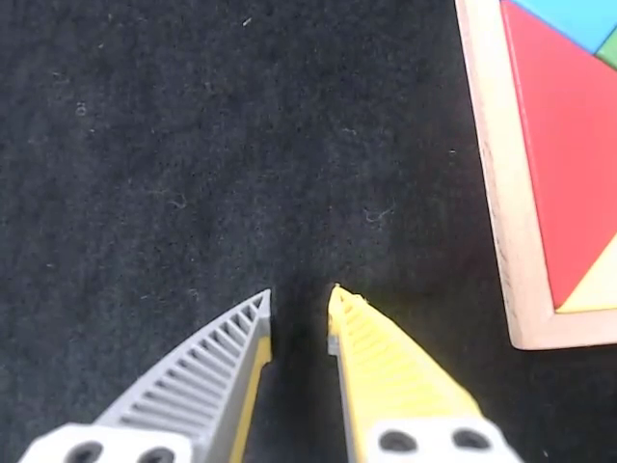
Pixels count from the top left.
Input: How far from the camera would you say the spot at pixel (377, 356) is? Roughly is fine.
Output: 10 cm
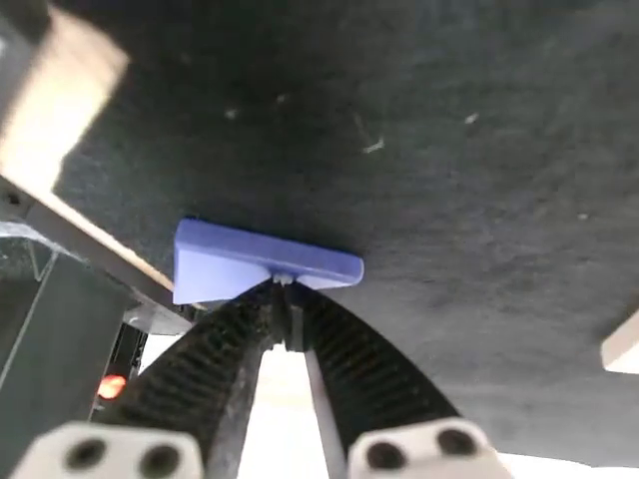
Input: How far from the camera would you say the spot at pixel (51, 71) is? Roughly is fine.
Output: 7 cm
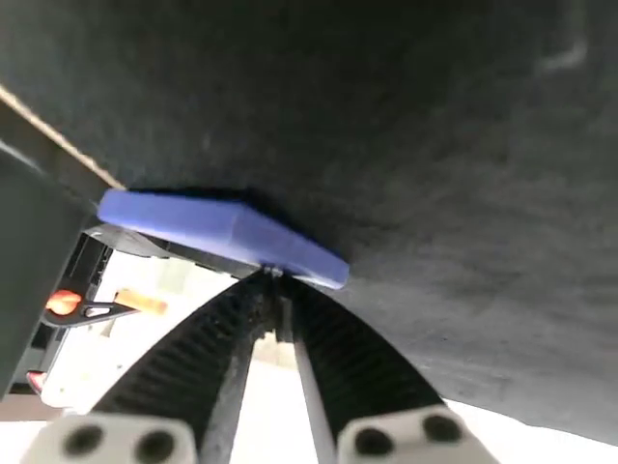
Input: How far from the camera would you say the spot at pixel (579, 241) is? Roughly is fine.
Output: 7 cm
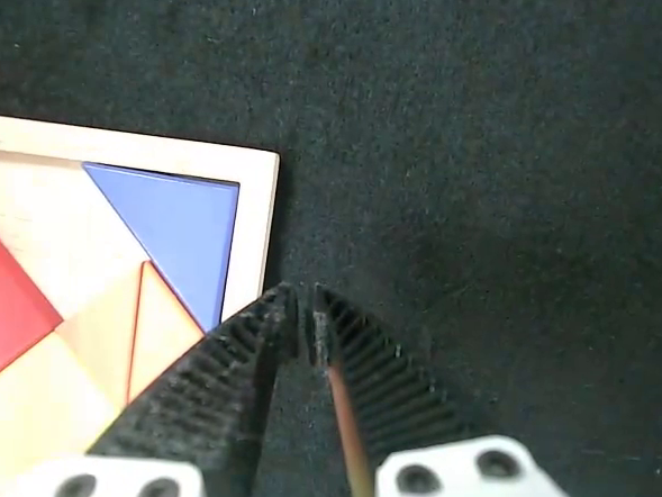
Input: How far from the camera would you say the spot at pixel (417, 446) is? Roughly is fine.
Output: 8 cm
